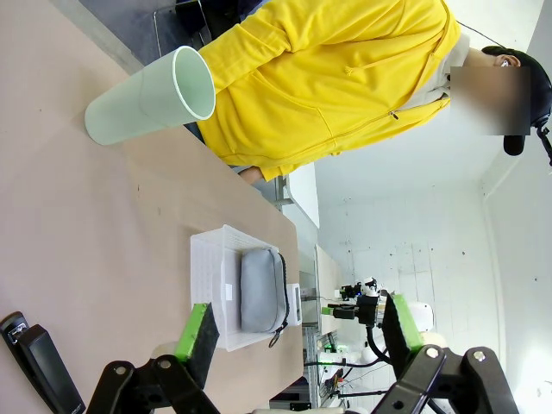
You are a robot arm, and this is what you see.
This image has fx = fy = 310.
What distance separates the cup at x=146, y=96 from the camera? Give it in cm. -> That's 29.6 cm.
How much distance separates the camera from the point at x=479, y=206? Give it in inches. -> About 114.2 in.
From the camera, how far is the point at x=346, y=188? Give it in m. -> Its depth is about 3.224 m.
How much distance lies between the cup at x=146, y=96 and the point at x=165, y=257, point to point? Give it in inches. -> Best guess: 10.4 in.
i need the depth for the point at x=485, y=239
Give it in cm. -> Around 281.2 cm.
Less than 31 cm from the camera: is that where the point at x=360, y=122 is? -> no
